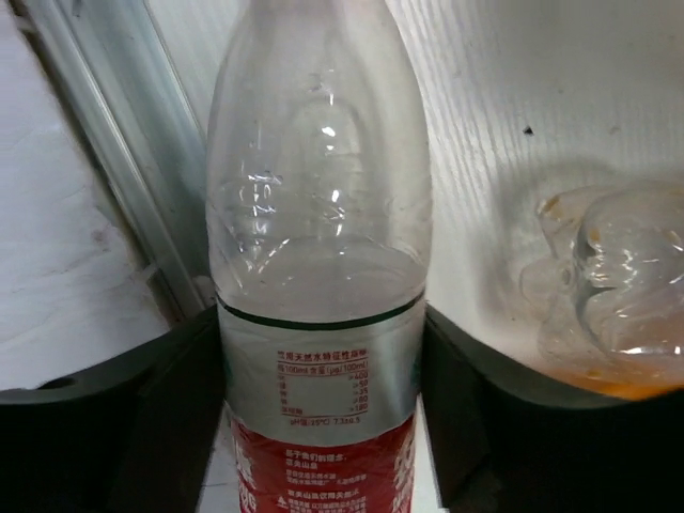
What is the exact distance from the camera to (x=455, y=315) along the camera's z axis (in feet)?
0.541

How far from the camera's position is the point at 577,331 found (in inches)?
6.54

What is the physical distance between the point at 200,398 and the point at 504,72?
13.5cm

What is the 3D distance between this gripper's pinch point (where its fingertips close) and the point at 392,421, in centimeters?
5.1

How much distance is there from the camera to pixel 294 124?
0.332 ft

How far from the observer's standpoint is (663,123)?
0.138m

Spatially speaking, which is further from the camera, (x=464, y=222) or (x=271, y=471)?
(x=464, y=222)

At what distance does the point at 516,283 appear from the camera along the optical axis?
159 mm

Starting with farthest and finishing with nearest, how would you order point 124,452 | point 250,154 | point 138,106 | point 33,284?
point 33,284 → point 138,106 → point 250,154 → point 124,452

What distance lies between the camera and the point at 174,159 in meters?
0.145

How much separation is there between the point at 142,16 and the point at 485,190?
12.6 cm

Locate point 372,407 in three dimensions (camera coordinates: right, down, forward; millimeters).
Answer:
(8, 37, 106)

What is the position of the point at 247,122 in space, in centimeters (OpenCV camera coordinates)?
(-2.3, -3.5, 10.3)

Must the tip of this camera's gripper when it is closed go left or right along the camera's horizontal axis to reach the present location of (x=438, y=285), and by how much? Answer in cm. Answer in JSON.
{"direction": "right", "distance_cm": 4.3}

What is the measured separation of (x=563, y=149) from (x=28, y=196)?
0.189m

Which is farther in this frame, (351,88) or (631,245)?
(631,245)

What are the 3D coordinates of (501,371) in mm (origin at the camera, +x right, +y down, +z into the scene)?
(32, 22, 84)

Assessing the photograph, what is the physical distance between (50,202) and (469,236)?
0.152m

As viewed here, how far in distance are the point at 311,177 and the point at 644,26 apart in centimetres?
11.8

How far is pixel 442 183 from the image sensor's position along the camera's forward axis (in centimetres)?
14.7

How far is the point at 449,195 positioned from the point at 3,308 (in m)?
0.179

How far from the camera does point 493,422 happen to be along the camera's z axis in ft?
0.228

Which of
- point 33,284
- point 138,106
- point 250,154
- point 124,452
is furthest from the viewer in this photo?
point 33,284

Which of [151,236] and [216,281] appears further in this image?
[151,236]

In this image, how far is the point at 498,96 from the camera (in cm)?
13.6

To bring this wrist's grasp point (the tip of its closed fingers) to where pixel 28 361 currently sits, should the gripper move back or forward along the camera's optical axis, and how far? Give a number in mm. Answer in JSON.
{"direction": "forward", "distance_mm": 24}

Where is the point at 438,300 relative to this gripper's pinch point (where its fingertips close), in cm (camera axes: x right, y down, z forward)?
(4.4, -0.2, 1.3)
